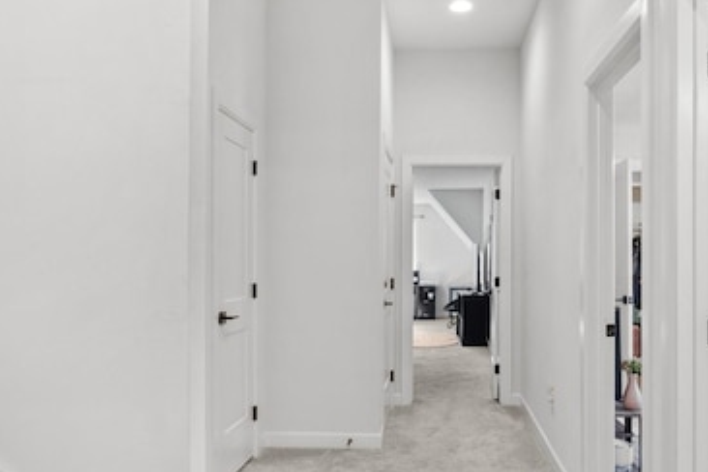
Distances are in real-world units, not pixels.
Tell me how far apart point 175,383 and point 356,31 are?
3.13 m

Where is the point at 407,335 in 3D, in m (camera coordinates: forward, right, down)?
(5.36, 0.46, 0.84)

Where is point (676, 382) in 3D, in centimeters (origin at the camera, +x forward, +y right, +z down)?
(164, 87, 39)

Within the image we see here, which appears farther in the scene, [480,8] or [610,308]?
[480,8]

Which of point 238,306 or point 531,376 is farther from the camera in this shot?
point 531,376

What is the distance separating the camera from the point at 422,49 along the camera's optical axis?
219 inches

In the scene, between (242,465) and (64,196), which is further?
(242,465)

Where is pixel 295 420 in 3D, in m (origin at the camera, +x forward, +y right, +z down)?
(4.19, -0.37, 1.20)

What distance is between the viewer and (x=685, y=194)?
1633 millimetres

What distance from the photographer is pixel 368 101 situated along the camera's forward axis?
4.24m

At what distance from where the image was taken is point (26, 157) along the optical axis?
1791 millimetres

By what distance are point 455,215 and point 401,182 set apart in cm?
782

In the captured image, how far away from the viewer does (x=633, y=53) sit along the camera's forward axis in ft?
7.62

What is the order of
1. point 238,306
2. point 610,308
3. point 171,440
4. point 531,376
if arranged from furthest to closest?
point 531,376
point 238,306
point 610,308
point 171,440

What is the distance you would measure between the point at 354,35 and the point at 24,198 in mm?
2899

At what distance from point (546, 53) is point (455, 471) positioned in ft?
8.53

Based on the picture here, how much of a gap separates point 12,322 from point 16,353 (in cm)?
8

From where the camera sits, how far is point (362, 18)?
429 cm

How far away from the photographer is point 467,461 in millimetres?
3768

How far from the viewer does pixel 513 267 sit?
17.7 feet

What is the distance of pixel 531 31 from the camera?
478 cm

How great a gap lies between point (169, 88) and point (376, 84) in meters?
2.65

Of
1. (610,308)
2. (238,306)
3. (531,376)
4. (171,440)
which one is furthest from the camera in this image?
(531,376)
